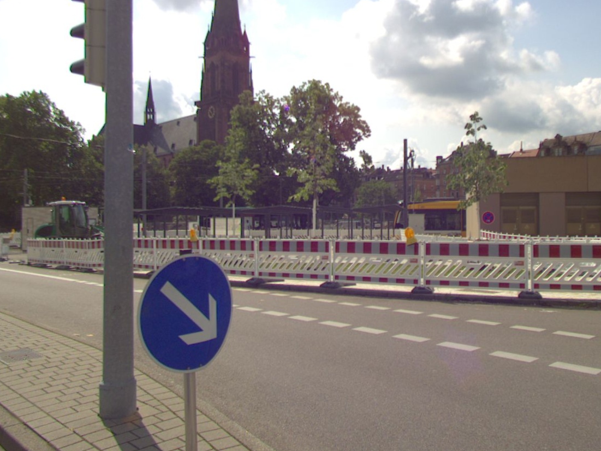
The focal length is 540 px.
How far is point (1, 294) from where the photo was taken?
42.5 ft

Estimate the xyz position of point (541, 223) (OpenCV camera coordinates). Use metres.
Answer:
(11.54, -0.10, 25.28)

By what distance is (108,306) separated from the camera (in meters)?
10.6

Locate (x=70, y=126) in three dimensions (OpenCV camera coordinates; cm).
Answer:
(-3334, -1405, 8160)

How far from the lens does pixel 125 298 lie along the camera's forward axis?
37.6 feet

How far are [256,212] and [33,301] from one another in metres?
17.4

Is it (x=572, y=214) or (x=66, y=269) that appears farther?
(x=572, y=214)

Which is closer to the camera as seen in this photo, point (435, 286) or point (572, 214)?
point (435, 286)

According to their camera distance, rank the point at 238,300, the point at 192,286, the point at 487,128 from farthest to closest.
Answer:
1. the point at 487,128
2. the point at 192,286
3. the point at 238,300

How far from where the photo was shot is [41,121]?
79.5 meters

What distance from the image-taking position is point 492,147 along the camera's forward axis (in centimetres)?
1937

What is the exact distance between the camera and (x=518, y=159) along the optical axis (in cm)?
2546

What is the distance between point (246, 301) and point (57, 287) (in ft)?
20.8

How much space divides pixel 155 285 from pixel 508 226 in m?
17.9

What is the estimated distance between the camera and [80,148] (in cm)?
8113

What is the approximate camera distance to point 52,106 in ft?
269

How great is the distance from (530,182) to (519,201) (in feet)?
3.55

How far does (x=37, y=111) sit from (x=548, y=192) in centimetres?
7425

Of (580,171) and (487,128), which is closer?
(487,128)

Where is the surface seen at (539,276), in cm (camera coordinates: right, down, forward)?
(748, 153, 1659)

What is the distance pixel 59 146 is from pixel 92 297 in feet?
237

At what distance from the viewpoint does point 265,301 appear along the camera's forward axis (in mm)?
10925

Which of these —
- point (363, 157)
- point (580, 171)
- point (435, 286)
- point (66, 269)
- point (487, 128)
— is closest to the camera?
point (435, 286)
